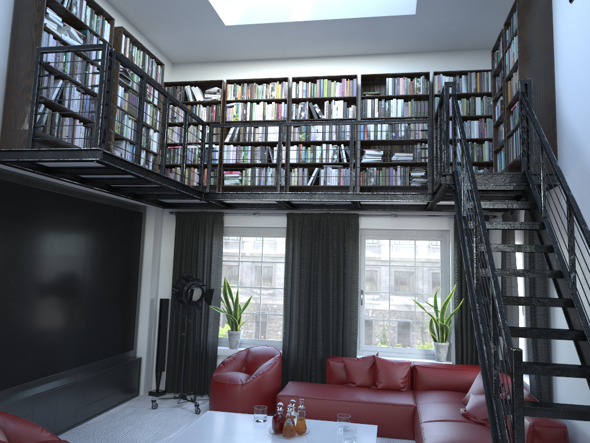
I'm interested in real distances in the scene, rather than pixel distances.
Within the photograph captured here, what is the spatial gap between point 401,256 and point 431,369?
1421 millimetres

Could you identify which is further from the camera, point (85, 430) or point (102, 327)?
point (102, 327)

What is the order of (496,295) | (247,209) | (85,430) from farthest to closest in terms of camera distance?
(247,209) > (85,430) > (496,295)

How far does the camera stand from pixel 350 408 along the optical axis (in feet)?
17.2

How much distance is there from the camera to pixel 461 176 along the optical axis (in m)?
4.00

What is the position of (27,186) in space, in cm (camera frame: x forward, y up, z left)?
(459, 13, 241)

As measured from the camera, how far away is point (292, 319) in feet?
21.1

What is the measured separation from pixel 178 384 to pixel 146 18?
4577 mm

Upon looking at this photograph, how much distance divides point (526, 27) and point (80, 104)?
4.10 m

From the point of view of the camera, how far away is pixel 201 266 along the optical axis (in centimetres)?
674

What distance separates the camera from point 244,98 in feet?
22.3

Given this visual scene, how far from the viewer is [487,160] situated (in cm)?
612

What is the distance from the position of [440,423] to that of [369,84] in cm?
420

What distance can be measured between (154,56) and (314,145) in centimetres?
223

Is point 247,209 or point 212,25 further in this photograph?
point 247,209

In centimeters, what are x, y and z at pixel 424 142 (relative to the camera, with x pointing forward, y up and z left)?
(642, 73, -163)

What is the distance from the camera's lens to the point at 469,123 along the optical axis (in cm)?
621

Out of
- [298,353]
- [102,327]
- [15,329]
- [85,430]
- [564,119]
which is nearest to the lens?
[564,119]

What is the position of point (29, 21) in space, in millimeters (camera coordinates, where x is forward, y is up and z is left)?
(4200, 1479, 2187)

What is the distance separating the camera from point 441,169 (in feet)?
16.4

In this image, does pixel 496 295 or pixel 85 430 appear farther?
pixel 85 430

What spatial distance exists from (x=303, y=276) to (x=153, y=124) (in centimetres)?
262

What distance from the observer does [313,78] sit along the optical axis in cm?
670
